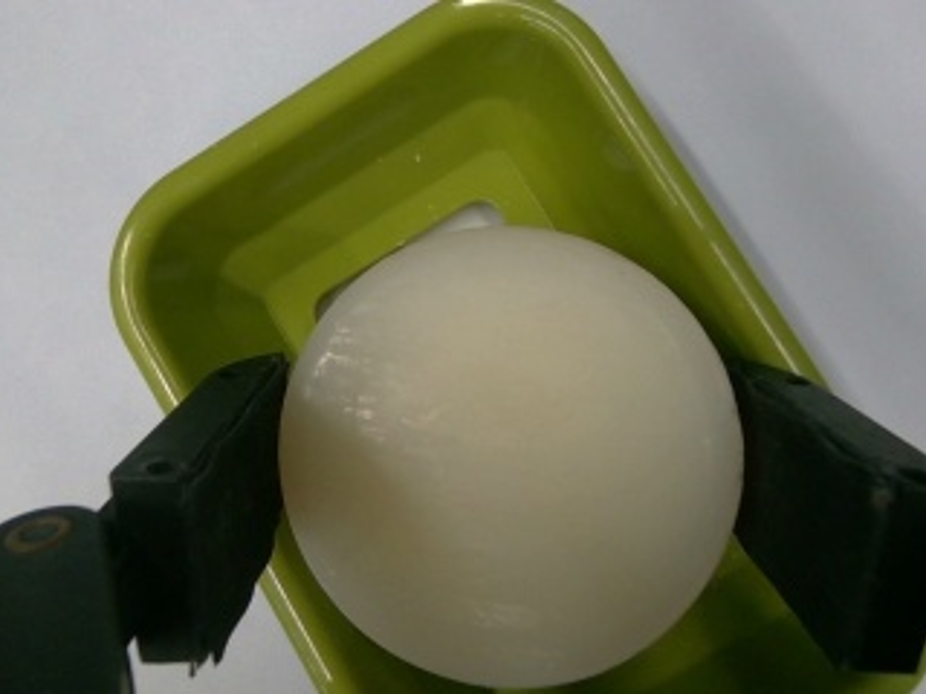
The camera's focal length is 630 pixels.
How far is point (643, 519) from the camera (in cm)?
7.6
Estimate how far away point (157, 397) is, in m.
0.103
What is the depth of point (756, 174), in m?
0.129
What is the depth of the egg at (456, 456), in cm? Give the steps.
Physical span ≈ 5.9 cm
Endpoints: (282, 456), (739, 456)
Span in pixels = 739 − 282 = 457 px
Depth = focal length × physical span ÷ span in pixels = 630 × 5.9 ÷ 457 = 8.1 cm
